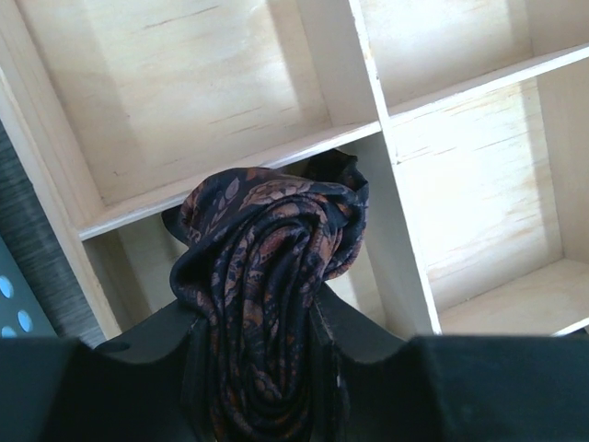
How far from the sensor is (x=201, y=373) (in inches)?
3.01

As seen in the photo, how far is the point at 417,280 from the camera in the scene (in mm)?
156

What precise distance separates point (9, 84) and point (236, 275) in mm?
83

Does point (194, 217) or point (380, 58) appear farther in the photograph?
point (380, 58)

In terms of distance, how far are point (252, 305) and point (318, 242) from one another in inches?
0.92

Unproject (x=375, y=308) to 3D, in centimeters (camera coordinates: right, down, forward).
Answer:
(3.9, 4.2, 19.5)

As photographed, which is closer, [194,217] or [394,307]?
[194,217]

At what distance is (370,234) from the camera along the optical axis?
0.179 m

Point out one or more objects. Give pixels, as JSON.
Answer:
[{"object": "coiled brown-maroon paisley tie", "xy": [270, 239]}, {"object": "wooden divided tray", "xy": [176, 191]}]

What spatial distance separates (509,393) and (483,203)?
0.191 m

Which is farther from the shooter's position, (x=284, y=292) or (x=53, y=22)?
(x=53, y=22)

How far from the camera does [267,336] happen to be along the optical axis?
0.095 m

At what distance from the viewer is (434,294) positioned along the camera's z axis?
0.208m

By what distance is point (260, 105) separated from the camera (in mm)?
168

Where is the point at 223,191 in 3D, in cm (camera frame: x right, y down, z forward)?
(-2.0, -0.8, 11.0)

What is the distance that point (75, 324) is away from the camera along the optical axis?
0.166 m

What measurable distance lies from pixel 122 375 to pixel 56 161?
4.08 inches

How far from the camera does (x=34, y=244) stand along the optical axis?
15.6 cm
